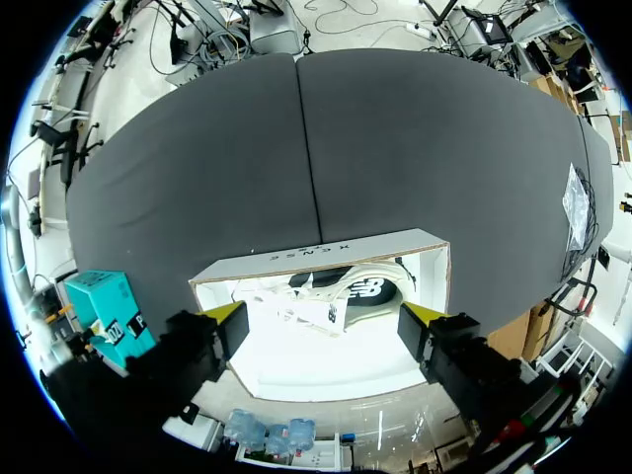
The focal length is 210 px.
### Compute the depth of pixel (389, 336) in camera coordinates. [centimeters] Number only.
36.4

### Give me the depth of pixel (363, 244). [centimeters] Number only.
30.6

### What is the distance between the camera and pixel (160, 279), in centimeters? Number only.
38.5

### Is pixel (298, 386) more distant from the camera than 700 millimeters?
no

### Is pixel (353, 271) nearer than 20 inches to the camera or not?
yes

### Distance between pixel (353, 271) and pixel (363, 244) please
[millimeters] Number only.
68

